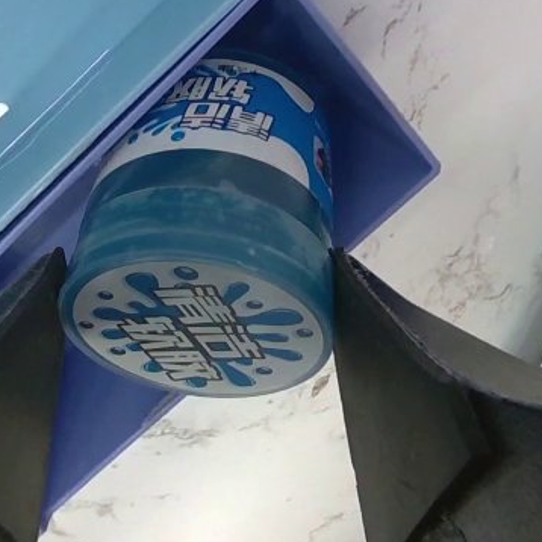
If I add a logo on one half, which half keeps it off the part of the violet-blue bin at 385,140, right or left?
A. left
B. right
A.
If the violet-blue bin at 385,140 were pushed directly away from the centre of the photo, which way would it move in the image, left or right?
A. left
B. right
B.
